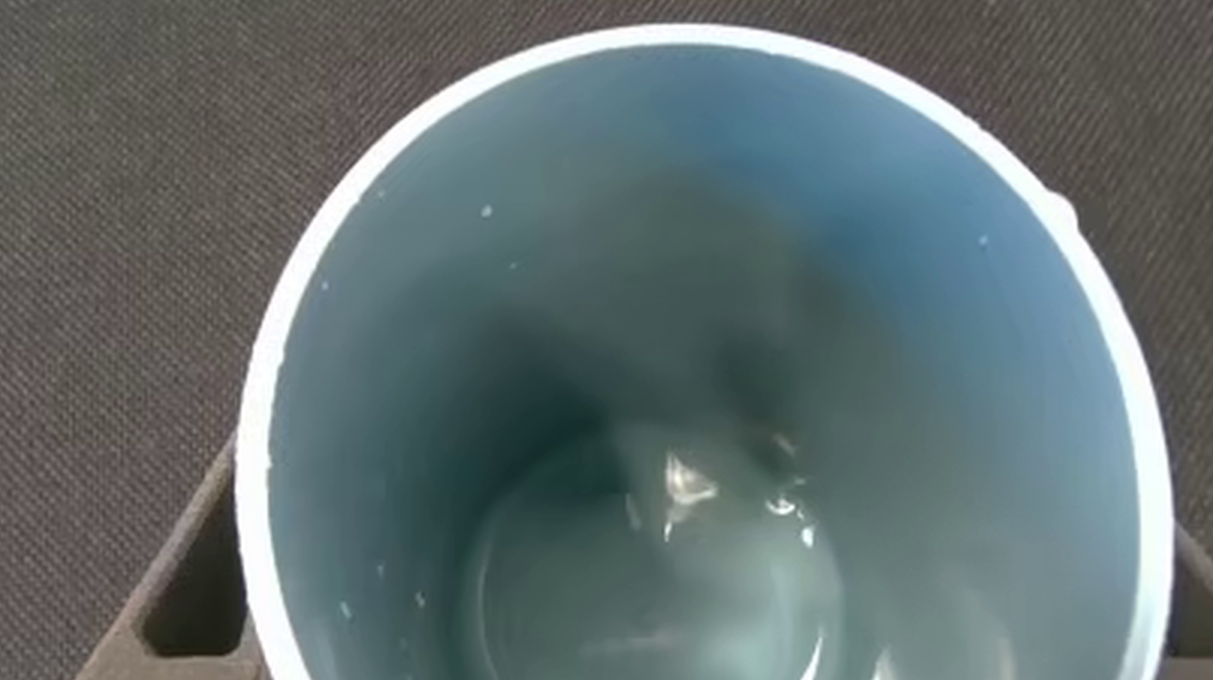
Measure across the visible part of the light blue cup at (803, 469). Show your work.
Physical size ≈ 6.9 cm
Opposite edges: (239, 469), (1166, 469)
Size in pixels = 1166 − 239 = 927 px
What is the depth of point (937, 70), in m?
0.188
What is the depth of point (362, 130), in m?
0.196
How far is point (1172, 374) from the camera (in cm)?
16.6
